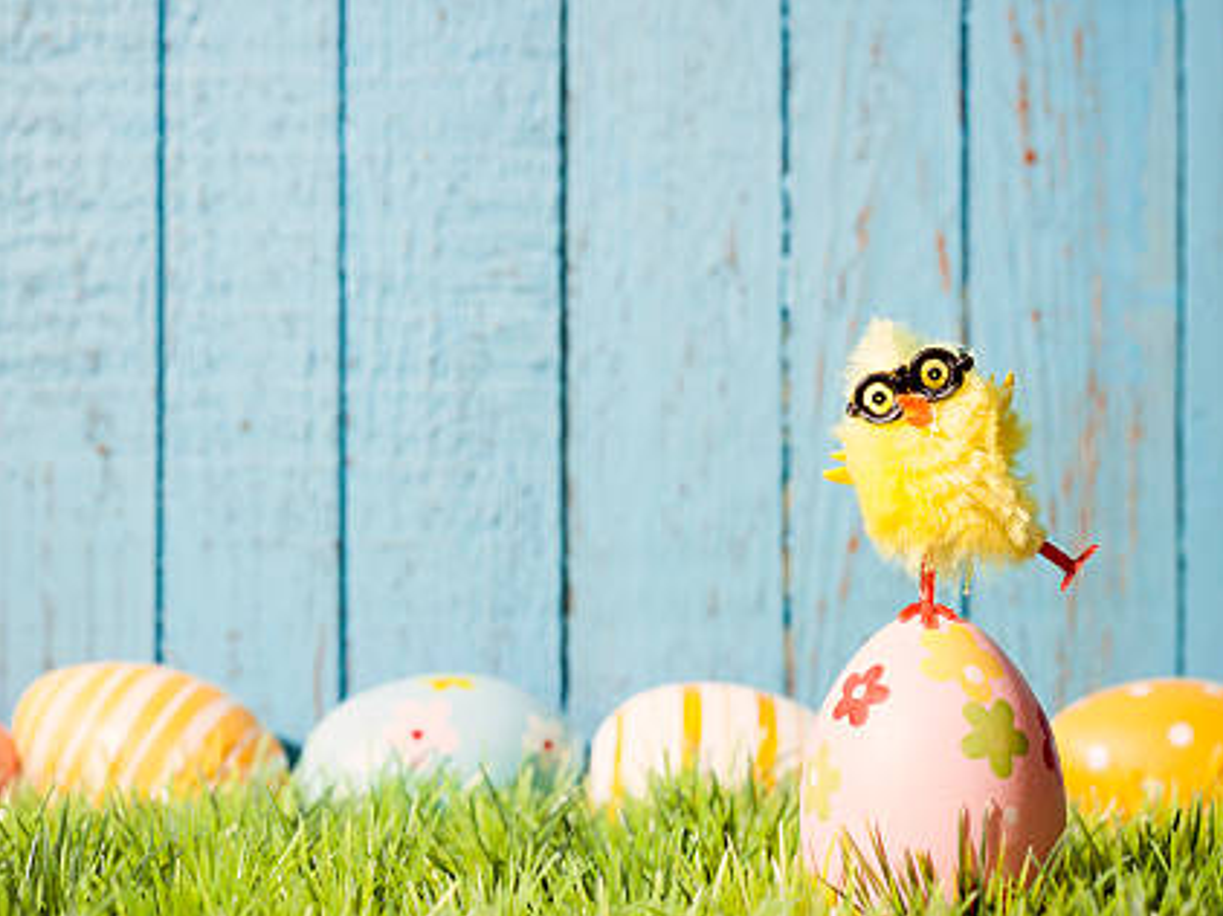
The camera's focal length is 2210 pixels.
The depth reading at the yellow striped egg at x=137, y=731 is 497 millimeters.
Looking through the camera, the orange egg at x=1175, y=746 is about 478 millimeters away.
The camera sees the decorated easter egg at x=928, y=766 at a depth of 356 millimeters.
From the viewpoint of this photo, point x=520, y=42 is 544 millimeters away.
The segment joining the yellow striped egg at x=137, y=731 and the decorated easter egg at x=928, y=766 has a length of 209 millimeters.
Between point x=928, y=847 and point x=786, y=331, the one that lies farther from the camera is point x=786, y=331.
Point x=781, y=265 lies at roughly 541 millimeters from the camera.
